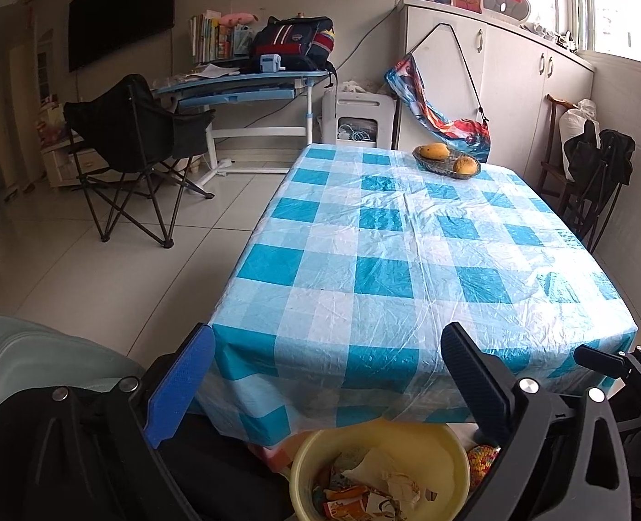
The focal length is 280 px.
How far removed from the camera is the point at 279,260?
280mm

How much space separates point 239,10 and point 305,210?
1572 millimetres

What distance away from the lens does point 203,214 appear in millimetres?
1183

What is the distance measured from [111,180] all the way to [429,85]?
2001mm

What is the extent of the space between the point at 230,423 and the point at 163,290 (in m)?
0.71

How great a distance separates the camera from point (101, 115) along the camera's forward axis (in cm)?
66.0

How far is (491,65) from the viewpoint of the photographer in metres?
0.93

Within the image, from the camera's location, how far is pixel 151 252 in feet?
3.19

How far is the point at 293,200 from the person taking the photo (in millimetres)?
380

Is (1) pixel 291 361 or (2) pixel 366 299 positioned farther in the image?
(2) pixel 366 299

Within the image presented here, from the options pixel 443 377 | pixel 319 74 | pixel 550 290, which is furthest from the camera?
pixel 319 74

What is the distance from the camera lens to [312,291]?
24.8 cm

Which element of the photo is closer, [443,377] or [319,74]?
[443,377]

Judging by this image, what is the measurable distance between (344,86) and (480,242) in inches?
47.04

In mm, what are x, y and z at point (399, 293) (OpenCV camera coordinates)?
(70, 30, 246)

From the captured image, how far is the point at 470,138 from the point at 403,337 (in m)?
1.31

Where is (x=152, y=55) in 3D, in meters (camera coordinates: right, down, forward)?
(-1.115, -1.315, 1.233)

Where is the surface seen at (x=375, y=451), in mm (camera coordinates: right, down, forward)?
(89, 318, 384)

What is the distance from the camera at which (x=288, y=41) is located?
0.87 metres

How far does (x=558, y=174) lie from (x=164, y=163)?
2.00 m

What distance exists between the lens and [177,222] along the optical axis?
3.721 ft

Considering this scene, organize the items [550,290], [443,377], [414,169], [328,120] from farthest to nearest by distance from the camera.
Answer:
1. [328,120]
2. [414,169]
3. [550,290]
4. [443,377]

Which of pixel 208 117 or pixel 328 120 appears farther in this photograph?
pixel 328 120
